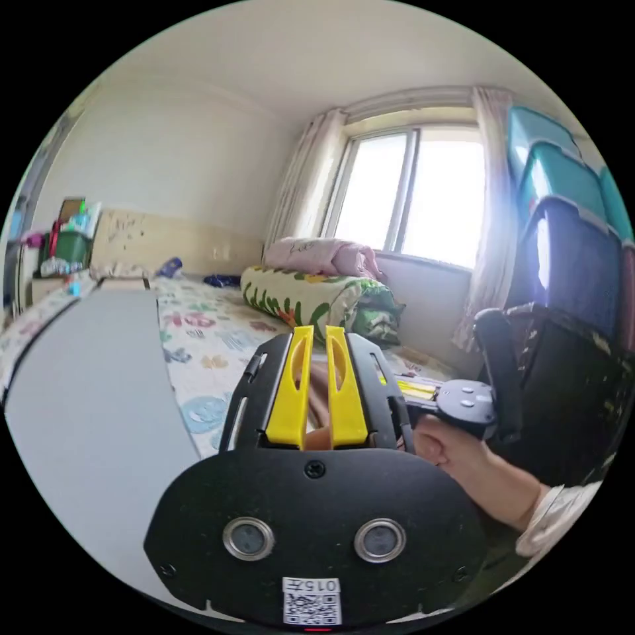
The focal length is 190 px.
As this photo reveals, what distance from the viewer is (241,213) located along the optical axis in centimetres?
222.2

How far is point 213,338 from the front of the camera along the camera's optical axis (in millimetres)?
635

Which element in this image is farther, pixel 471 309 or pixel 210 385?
pixel 471 309

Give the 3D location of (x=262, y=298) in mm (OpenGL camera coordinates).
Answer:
(-374, 161, -1175)

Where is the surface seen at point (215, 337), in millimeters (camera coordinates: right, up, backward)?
(-399, -55, -645)

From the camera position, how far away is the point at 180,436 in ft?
0.74

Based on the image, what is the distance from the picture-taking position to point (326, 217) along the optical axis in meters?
2.12

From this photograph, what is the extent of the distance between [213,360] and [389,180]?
223.9 cm

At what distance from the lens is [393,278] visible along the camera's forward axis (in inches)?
53.10

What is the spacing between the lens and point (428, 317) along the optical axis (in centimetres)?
115.7

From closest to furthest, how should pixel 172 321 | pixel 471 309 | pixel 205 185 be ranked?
pixel 172 321, pixel 471 309, pixel 205 185

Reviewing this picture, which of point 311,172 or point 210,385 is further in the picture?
point 311,172

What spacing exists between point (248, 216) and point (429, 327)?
2.65 metres

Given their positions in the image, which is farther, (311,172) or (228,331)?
(311,172)

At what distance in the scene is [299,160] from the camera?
1.87 meters

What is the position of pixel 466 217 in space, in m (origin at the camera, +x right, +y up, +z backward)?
(1.223, 0.879, -1.098)

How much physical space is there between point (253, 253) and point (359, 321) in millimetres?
2216

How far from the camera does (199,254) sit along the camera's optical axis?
195.7cm

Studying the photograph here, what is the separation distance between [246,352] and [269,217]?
2512mm

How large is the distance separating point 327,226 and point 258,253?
3.669 ft

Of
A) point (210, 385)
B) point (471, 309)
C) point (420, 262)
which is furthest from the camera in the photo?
point (420, 262)

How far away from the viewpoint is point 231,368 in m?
0.49

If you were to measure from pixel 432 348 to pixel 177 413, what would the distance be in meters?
1.35
